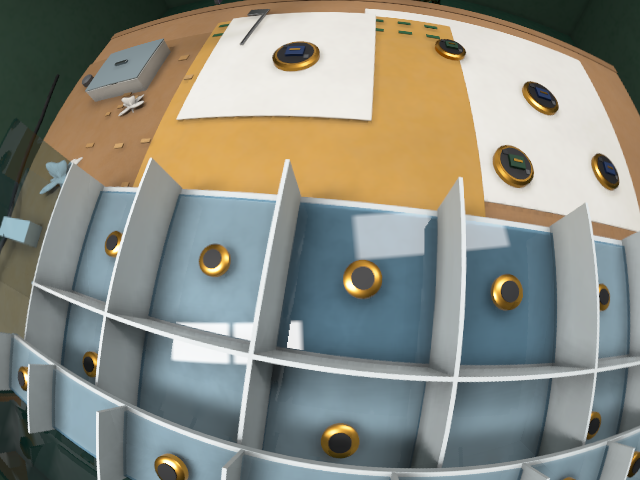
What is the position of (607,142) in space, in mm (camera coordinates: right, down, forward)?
(707, -240, 456)

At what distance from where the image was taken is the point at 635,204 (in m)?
0.40

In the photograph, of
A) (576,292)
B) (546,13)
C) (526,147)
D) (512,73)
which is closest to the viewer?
(576,292)

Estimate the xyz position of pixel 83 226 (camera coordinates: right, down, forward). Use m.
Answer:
(-0.454, -0.026, 0.443)

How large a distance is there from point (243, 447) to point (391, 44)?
773 mm

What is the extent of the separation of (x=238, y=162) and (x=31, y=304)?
453 millimetres

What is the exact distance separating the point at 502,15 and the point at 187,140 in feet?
9.16

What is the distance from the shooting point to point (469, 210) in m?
0.43

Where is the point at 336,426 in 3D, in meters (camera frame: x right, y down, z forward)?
(0.021, 0.232, 0.319)

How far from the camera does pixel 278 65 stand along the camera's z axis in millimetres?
546

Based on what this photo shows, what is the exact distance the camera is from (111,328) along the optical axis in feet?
1.02

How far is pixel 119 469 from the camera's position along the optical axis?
0.683ft

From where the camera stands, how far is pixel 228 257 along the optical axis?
40.0 cm

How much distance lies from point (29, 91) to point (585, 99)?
2665 millimetres

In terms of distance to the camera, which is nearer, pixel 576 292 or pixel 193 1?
pixel 576 292

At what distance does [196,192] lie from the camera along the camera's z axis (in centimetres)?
45.7

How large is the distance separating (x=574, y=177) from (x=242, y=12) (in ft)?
3.16

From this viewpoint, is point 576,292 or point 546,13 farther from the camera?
point 546,13

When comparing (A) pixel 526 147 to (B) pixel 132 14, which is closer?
(A) pixel 526 147

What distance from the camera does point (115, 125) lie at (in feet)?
1.89

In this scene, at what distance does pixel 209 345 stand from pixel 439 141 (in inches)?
18.64

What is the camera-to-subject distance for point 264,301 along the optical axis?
0.999 feet

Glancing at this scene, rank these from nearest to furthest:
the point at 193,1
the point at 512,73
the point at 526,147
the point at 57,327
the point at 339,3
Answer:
1. the point at 57,327
2. the point at 526,147
3. the point at 512,73
4. the point at 339,3
5. the point at 193,1
